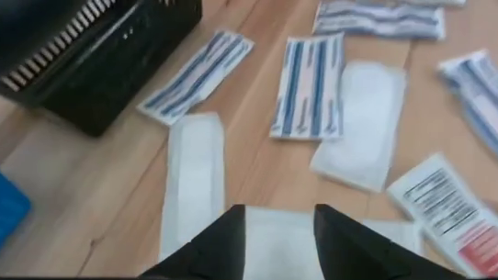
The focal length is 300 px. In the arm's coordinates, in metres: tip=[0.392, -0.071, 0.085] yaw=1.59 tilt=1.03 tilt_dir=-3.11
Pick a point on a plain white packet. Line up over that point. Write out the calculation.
Plain white packet: at (279, 252)
Spot straight below the gripper: (279, 262)
Error right in the picture ≈ 0.000 m
Error up in the picture ≈ 0.004 m
Picture right, in the arm's axes = (cos(yaw), sin(yaw)) = (cos(1.59), sin(1.59)) = (-0.019, 1.000)
Picture up, in the arm's axes = (-sin(yaw), cos(yaw)) = (-1.000, -0.019)
Move = error right × picture right + error up × picture up = 0.000 × (-0.019, 1.000) + 0.004 × (-1.000, -0.019) = (-0.004, 0.000) m
Goal = tip + move = (0.392, -0.071) + (-0.004, 0.000) = (0.388, -0.071) m
Length of the move = √((-0.004)² + 0.000²) = 0.004 m
Lined up before the move (within 0.02 m)? 0.004 < 0.02, so yes
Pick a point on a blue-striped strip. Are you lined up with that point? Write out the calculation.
Blue-striped strip: at (199, 75)
Spot straight below the gripper: (279, 262)
Error right in the picture ≈ -0.050 m
Error up in the picture ≈ 0.130 m
Picture right, in the arm's axes = (cos(yaw), sin(yaw)) = (cos(1.59), sin(1.59)) = (-0.019, 1.000)
Picture up, in the arm's axes = (-sin(yaw), cos(yaw)) = (-1.000, -0.019)
Move = error right × picture right + error up × picture up = -0.050 × (-0.019, 1.000) + 0.130 × (-1.000, -0.019) = (-0.129, -0.052) m
Goal = tip + move = (0.392, -0.071) + (-0.129, -0.052) = (0.263, -0.123) m
Length of the move = √((-0.129)² + (-0.052)²) = 0.139 m
Lined up (within 0.02 m)? 0.139 ≥ 0.02, so no
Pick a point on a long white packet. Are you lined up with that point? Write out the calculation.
Long white packet: at (192, 179)
Spot straight below the gripper: (279, 262)
Error right in the picture ≈ -0.047 m
Error up in the picture ≈ 0.048 m
Picture right, in the arm's axes = (cos(yaw), sin(yaw)) = (cos(1.59), sin(1.59)) = (-0.019, 1.000)
Picture up, in the arm's axes = (-sin(yaw), cos(yaw)) = (-1.000, -0.019)
Move = error right × picture right + error up × picture up = -0.047 × (-0.019, 1.000) + 0.048 × (-1.000, -0.019) = (-0.047, -0.048) m
Goal = tip + move = (0.392, -0.071) + (-0.047, -0.048) = (0.345, -0.119) m
Length of the move = √((-0.047)² + (-0.048)²) = 0.067 m
Lined up (within 0.02 m)? 0.067 ≥ 0.02, so no
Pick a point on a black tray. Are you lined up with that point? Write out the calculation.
Black tray: at (106, 55)
Spot straight below the gripper: (279, 262)
Error right in the picture ≈ -0.095 m
Error up in the picture ≈ 0.103 m
Picture right, in the arm's axes = (cos(yaw), sin(yaw)) = (cos(1.59), sin(1.59)) = (-0.019, 1.000)
Picture up, in the arm's axes = (-sin(yaw), cos(yaw)) = (-1.000, -0.019)
Move = error right × picture right + error up × picture up = -0.095 × (-0.019, 1.000) + 0.103 × (-1.000, -0.019) = (-0.101, -0.097) m
Goal = tip + move = (0.392, -0.071) + (-0.101, -0.097) = (0.291, -0.168) m
Length of the move = √((-0.101)² + (-0.097)²) = 0.140 m
Lined up (within 0.02 m)? 0.140 ≥ 0.02, so no
